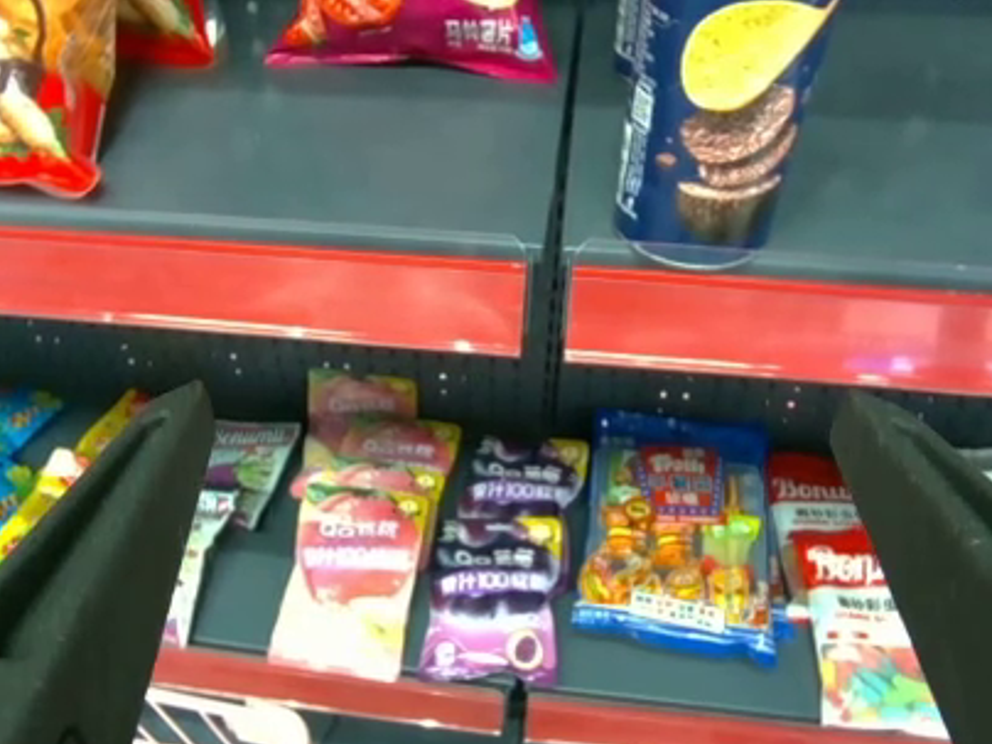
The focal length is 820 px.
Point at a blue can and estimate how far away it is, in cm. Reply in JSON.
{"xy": [728, 55], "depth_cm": 27.2}
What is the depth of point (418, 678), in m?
0.646
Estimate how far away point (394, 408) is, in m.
0.776
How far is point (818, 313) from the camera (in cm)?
32.6
